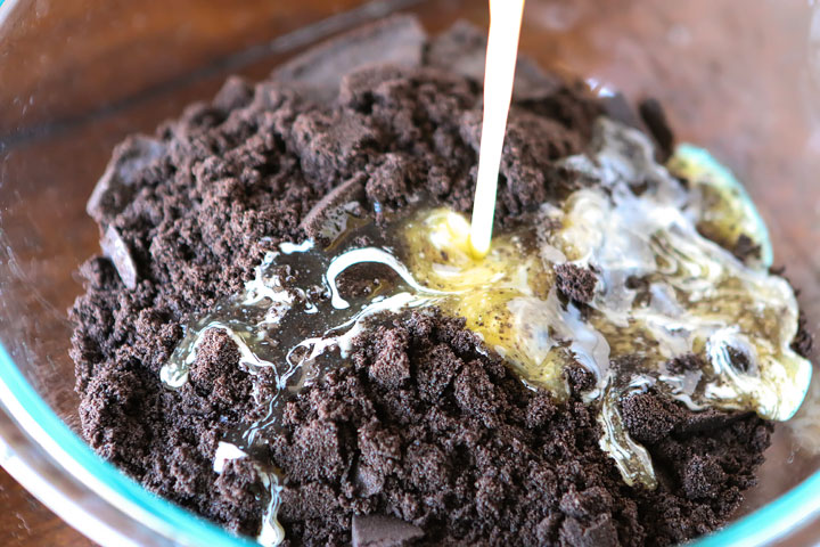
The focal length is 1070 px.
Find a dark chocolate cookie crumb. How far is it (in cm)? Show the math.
Position in the image: (657, 125)
Edge pixels: (647, 98), (669, 156)
Size in pixels = sqrt((669 - 647)^2 + (156 - 98)^2) = 62 px
True size: about 1.5 cm
Distance = focal length * true size / size in pixels = 1070 * 1.5 / 62 = 25.9 cm
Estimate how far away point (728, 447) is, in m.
0.207
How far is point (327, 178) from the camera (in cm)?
22.0
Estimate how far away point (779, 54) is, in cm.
26.4
